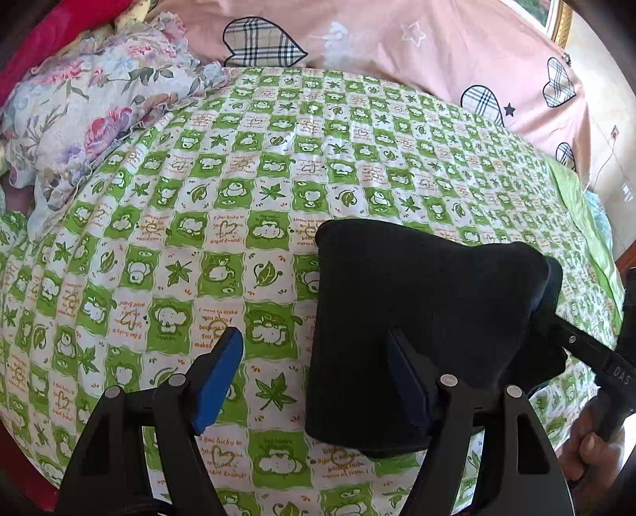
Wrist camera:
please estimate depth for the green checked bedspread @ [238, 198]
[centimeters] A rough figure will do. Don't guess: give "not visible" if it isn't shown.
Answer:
about 24 centimetres
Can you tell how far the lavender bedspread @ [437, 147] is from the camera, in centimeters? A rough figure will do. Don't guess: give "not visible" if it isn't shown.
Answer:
not visible
